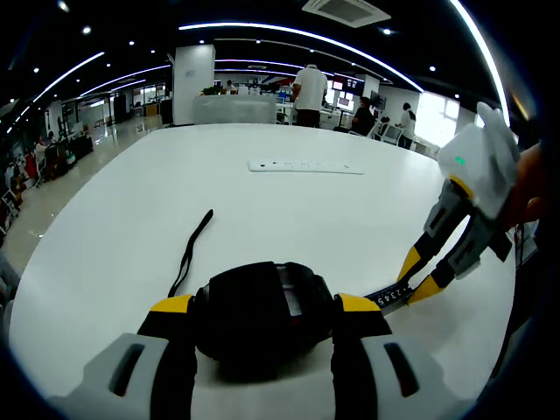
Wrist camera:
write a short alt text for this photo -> grippers hold a black tape measure and pull at its tape over a white table in an office.
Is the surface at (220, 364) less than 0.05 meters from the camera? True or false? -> false
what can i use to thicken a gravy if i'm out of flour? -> a cornstarch slurry
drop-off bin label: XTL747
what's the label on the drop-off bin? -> the drop-off bin is labelled XTL747.
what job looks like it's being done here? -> pulling out a tape measure
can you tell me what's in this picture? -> a fisheye view of a white table in a busy office, where one gripper holds a black tape measure with a wrist strap while another grips the end of its tape, with a white power strip lying further back.
